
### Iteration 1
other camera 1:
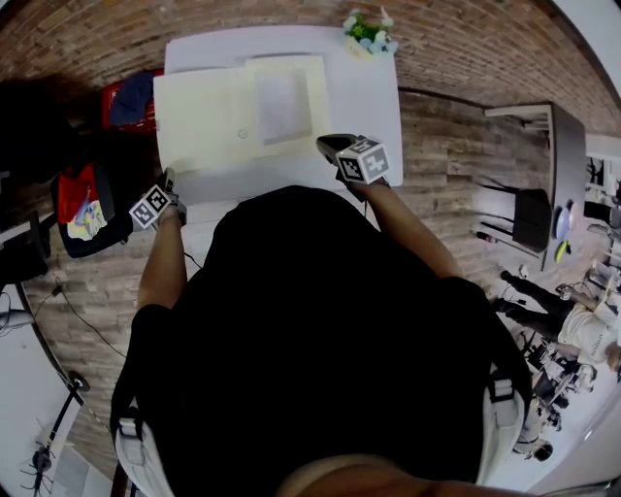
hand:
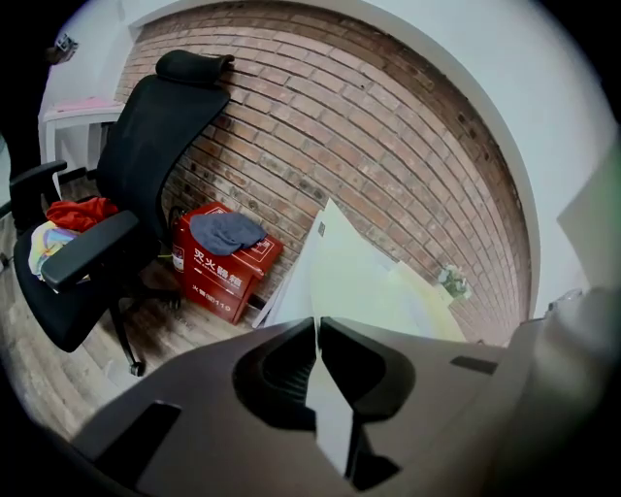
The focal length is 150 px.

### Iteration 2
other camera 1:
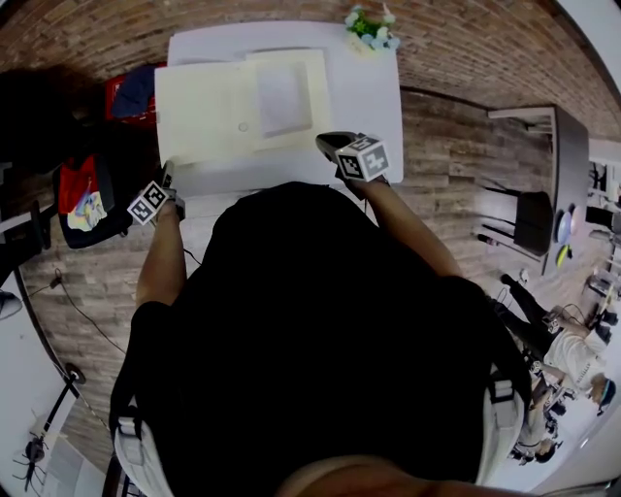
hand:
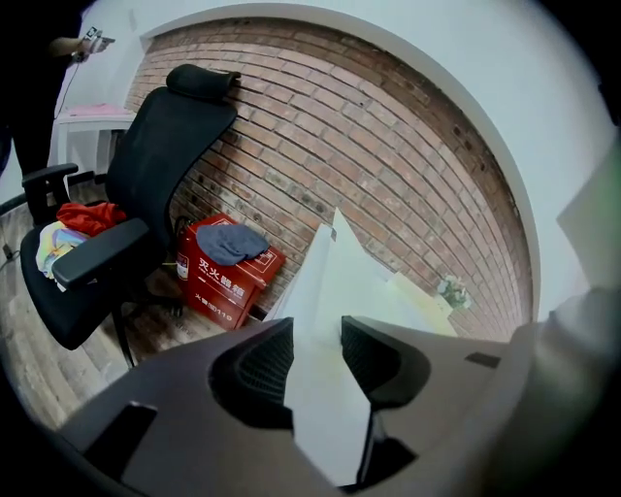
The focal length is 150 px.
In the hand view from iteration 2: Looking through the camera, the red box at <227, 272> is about 473 mm away.
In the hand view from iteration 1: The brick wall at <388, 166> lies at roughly 434 mm from the camera.
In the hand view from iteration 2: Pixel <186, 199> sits 607 mm from the camera.
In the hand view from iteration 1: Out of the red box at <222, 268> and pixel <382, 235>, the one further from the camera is pixel <382, 235>.
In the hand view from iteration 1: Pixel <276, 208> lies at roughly 555 mm from the camera.
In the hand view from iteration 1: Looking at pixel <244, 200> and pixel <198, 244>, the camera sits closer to pixel <198, 244>.
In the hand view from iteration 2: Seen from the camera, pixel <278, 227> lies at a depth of 598 mm.
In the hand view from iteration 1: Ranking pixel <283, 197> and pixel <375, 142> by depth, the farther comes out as pixel <283, 197>.
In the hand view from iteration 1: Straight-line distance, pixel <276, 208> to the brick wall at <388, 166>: 437 mm.
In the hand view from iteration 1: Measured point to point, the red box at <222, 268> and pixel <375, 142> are 683 mm apart.
